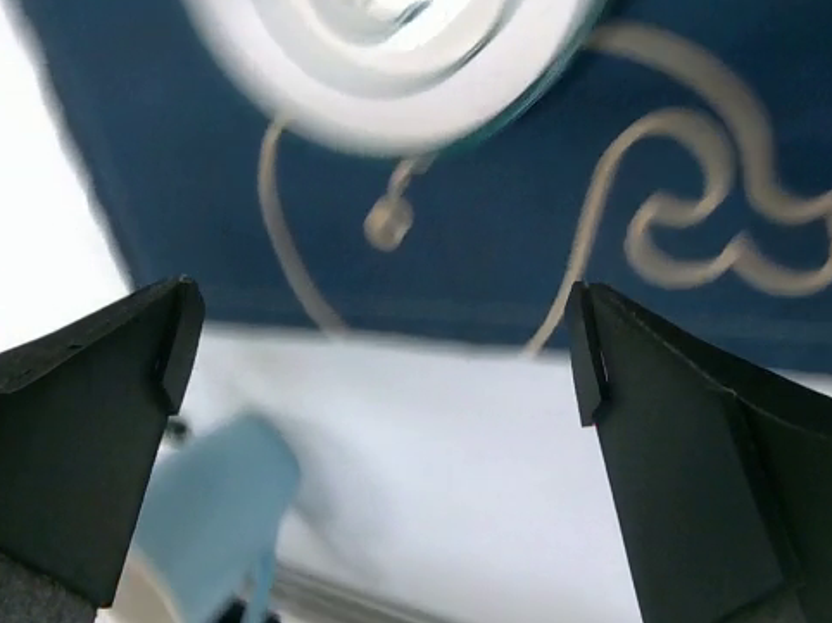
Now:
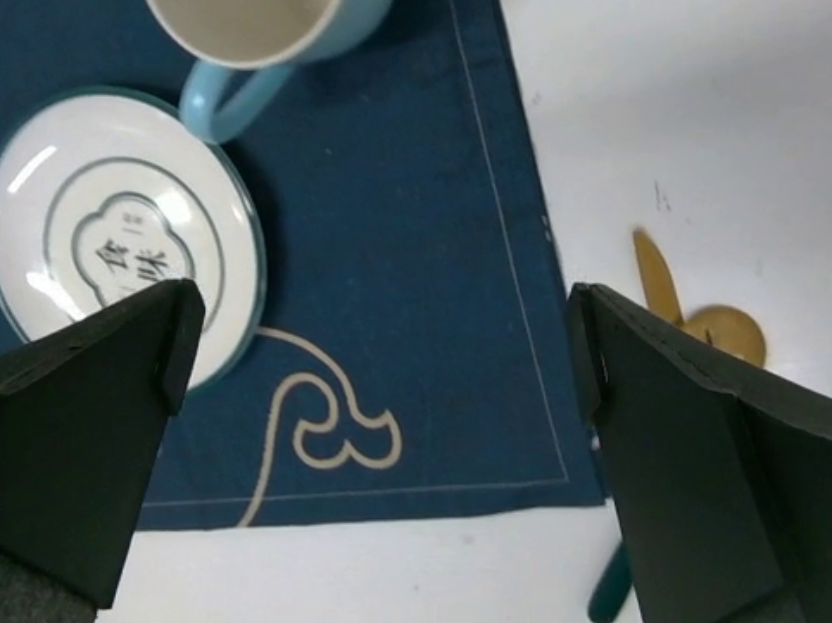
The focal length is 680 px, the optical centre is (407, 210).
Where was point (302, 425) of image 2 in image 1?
[648, 211]
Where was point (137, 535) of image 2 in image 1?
[376, 348]
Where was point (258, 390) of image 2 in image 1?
[574, 146]
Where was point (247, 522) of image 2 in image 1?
[538, 346]
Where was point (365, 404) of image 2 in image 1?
[788, 176]
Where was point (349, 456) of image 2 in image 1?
[730, 270]
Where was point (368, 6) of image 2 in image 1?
out of view
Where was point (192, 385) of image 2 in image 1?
[466, 134]
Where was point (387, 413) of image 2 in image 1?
out of view
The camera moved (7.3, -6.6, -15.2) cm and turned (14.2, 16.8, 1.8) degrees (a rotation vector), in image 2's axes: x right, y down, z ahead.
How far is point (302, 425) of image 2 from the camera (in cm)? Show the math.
In image 1: (648, 211)
Lens distortion: small
Corrected for the turn = (648, 211) rotated by (-14.2, -16.8, -1.8) degrees = (445, 375)
Parallax in x = 445 − 302 = 143 px
Pixels from centre = 445 − 407 = 38 px
Depth = (focal length × move right − pixels from centre × move ahead) ÷ parallax = (680 × 7.3 − 38 × (-15.2)) ÷ 143 = (4964 − (-577.6)) ÷ 143 = 5541.6 ÷ 143 = 38.8 cm
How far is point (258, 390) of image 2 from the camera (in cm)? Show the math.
In image 1: (574, 146)
Lens distortion: small
Corrected for the turn = (574, 146) rotated by (-14.2, -16.8, -1.8) degrees = (371, 314)
Parallax in x = 371 − 258 = 113 px
Pixels from centre = 371 − 407 = -36 px
Depth = (focal length × move right − pixels from centre × move ahead) ÷ parallax = (680 × 7.3 − (-36) × (-15.2)) ÷ 113 = (4964 − 547.2) ÷ 113 = 4416.8 ÷ 113 = 39.1 cm
